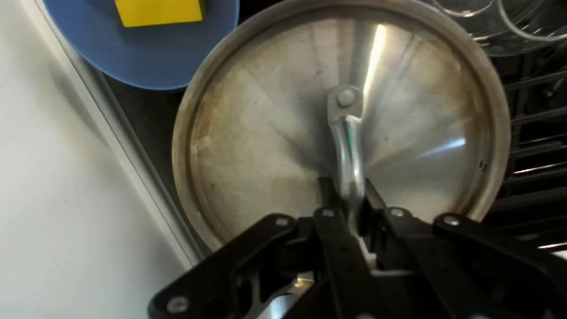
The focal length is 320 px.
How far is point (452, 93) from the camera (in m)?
0.173
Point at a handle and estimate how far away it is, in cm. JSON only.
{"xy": [345, 95], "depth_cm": 15.9}
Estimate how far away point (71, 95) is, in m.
0.401
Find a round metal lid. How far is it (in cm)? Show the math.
Pixel: (384, 47)
Edge pixels: (174, 133), (504, 96)
Apparent span = √((504 - 174)² + (133 - 96)²) = 332 px
Real span ≈ 17.7 cm
Distance = focal length · real span / apparent span = 320 · 17.7 / 332 = 17.1 cm
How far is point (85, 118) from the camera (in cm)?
41.6
